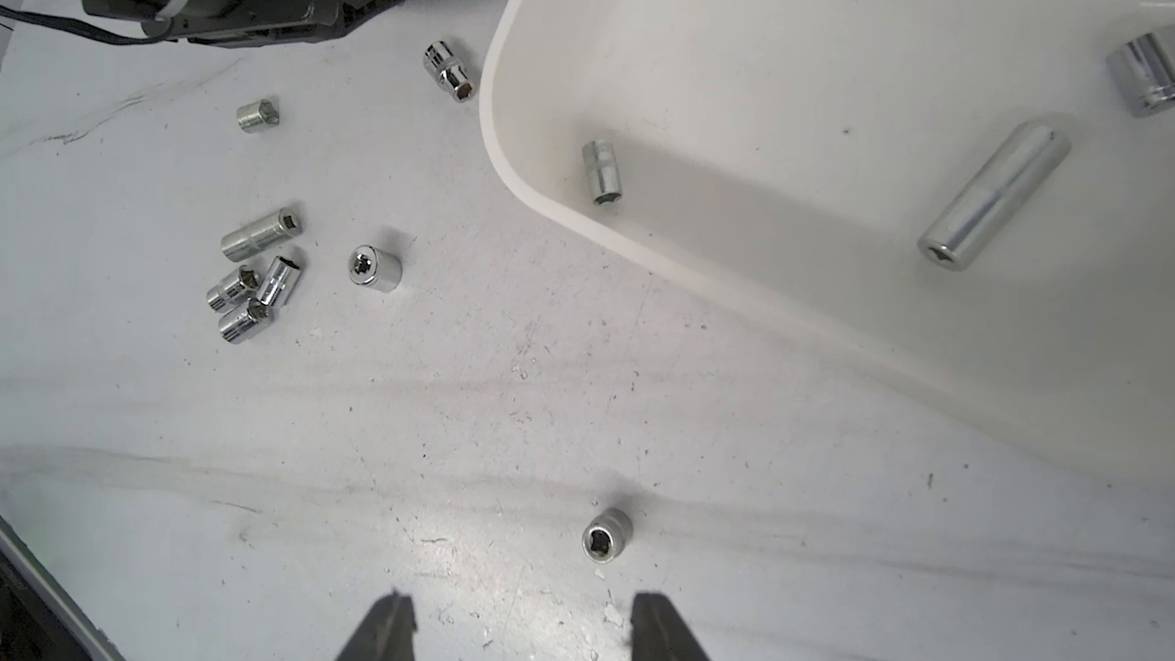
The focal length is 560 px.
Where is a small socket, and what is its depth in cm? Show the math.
Position in the image: (440, 63)
Endpoints: (428, 46), (469, 96)
Size in pixels = sqrt((469 - 428)^2 + (96 - 46)^2) = 65 px
True size: about 3.3 cm
Depth = focal length * true size / size in pixels = 560 * 3.3 / 65 = 28.4 cm
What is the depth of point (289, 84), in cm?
34.7
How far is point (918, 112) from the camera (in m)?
0.208
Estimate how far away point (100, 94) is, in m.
0.428
